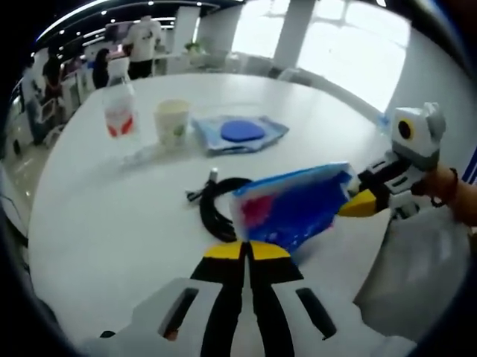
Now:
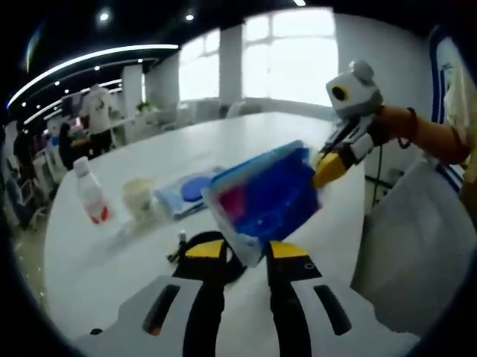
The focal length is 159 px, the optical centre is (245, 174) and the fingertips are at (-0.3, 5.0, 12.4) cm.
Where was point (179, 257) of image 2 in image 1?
[203, 198]
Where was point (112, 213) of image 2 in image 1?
[137, 127]
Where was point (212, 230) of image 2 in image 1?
[246, 178]
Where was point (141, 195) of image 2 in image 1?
[179, 116]
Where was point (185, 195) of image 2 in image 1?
[225, 134]
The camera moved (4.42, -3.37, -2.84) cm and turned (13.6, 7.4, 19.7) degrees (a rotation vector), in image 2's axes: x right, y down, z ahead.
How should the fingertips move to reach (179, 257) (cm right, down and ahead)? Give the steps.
In image 1: (203, 198)
Lens distortion: too large to triangulate
Estimated depth ≈ 21.1 cm
Right of the camera ≈ -10.3 cm
Down from the camera ≈ 13.3 cm
Offset = (right, down, depth) - fingertips = (-10.3, 13.3, 21.1) - (-0.3, 5.0, 12.4) = (-10.0, 8.3, 8.7) cm
Between the fingers? no
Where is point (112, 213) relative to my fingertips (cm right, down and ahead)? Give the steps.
In image 1: (137, 127)
Lens distortion: too large to triangulate
Estimated depth ≈ 20.5 cm
Right of the camera ≈ -24.1 cm
Down from the camera ≈ 7.2 cm
Offset = (right, down, depth) - fingertips = (-24.1, 7.2, 20.5) - (-0.3, 5.0, 12.4) = (-23.8, 2.2, 8.1) cm
Between the fingers? no
